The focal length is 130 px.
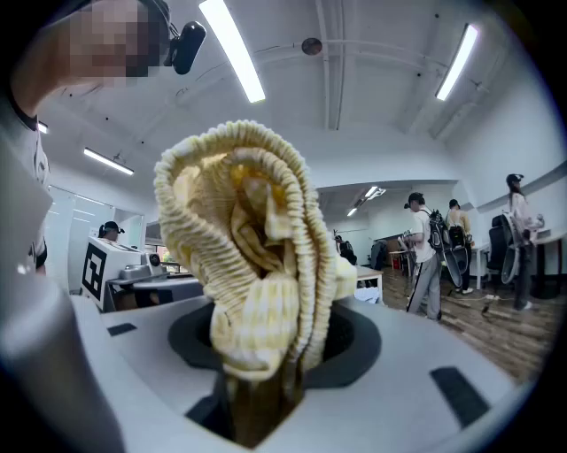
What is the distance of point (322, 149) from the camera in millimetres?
2040

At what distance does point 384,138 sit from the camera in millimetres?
1782

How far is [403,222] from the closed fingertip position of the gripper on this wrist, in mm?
5303

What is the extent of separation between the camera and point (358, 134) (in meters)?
1.921

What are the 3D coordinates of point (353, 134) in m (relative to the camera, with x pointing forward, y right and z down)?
(1.944, 1.350, -1.664)

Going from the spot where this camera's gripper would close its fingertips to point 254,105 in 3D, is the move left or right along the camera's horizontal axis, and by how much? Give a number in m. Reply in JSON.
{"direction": "left", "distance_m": 0.387}

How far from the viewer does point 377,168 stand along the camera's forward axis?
1738mm

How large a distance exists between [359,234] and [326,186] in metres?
4.282

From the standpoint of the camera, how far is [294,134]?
2.234m

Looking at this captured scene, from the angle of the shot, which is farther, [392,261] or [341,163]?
[392,261]

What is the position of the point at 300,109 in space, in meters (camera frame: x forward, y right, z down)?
(1.791, 0.361, -1.949)

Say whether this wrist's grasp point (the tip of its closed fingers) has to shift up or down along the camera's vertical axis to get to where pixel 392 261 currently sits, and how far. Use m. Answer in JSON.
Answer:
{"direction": "down", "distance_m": 1.270}

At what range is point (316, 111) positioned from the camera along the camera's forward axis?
5.961 ft

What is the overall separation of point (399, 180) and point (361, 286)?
1786 millimetres

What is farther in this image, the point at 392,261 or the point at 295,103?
the point at 392,261

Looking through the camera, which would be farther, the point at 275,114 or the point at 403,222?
the point at 403,222

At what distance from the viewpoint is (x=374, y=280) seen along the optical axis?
175.4cm

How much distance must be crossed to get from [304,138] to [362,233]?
4.643 meters

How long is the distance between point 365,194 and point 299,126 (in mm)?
3021

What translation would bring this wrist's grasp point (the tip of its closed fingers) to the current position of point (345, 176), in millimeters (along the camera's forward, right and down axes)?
(1747, 1016, -812)

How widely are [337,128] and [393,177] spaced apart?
1.295m

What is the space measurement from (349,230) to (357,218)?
0.671m

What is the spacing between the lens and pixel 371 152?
180.9 cm

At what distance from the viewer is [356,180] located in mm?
1792

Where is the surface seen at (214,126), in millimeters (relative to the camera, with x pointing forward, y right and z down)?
(2020, -1203, -1860)
